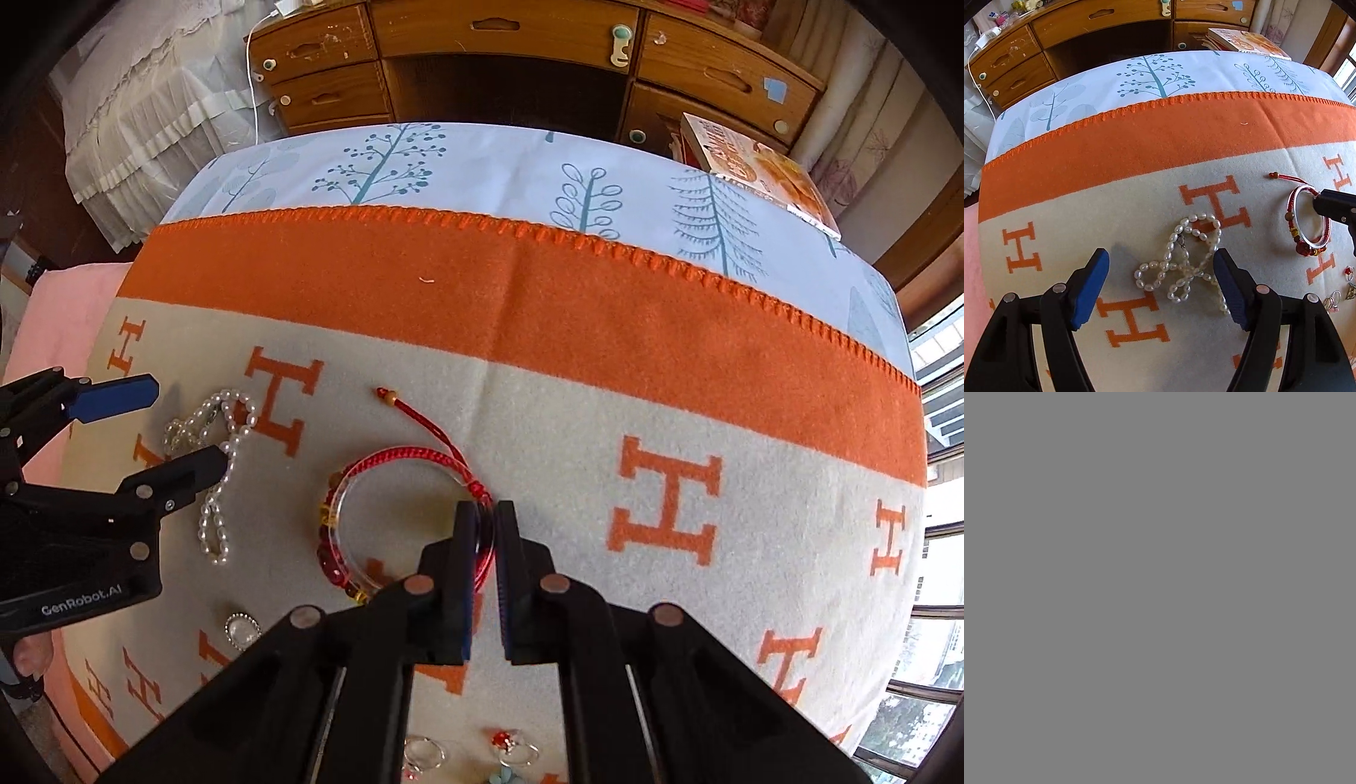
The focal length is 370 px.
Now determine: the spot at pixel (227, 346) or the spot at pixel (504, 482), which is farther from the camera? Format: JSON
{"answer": "spot at pixel (227, 346)"}
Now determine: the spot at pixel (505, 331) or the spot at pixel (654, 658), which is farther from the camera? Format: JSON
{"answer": "spot at pixel (505, 331)"}
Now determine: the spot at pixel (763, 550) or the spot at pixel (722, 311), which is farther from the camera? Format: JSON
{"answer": "spot at pixel (722, 311)"}
